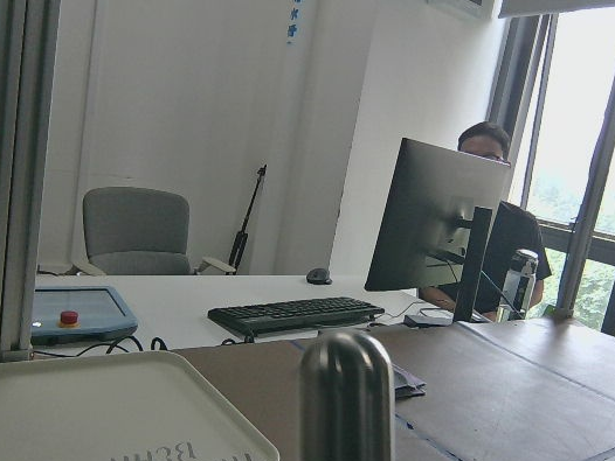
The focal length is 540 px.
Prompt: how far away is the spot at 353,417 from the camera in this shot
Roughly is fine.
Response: 4 in

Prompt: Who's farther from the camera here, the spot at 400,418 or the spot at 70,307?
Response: The spot at 70,307

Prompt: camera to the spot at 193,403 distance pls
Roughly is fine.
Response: 23 in

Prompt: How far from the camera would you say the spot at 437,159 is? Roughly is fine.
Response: 46 in

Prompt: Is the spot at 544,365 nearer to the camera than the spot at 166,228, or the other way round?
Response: The spot at 544,365

